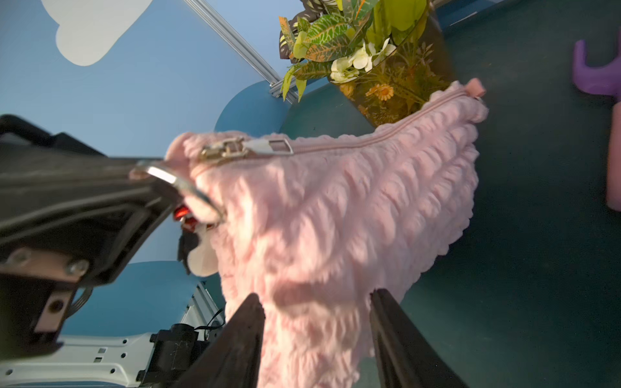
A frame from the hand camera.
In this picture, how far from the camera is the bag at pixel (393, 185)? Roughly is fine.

153 millimetres from the camera.

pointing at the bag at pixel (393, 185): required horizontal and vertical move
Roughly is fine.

Translate 56 millimetres right and 17 millimetres up.

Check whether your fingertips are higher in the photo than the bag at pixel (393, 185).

No.

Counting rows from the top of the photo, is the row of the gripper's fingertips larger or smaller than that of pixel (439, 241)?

The row number is larger for the gripper's fingertips.

